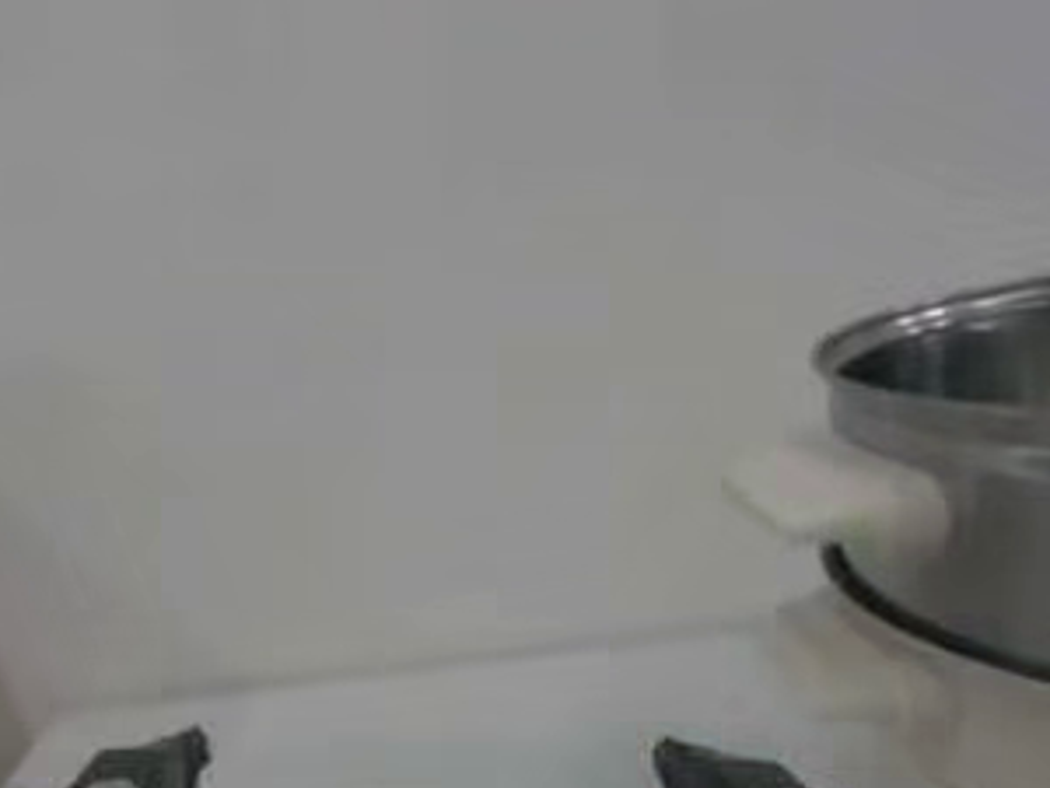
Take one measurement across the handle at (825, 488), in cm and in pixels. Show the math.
Actual span: about 6.4 cm
Endpoints: (729, 485), (939, 492)
Span in the image = sqrt((939 - 729)^2 + (492 - 485)^2) = 210 px
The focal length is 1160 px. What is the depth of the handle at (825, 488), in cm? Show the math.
Distance = focal length * actual span / span in the image = 1160 * 6.4 / 210 = 35.4 cm
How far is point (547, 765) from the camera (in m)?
0.613
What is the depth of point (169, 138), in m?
0.697
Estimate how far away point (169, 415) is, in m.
0.738
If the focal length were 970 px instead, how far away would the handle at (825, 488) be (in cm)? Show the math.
Distance = focal length * actual span / span in the image = 970 * 6.4 / 210 = 29.6 cm
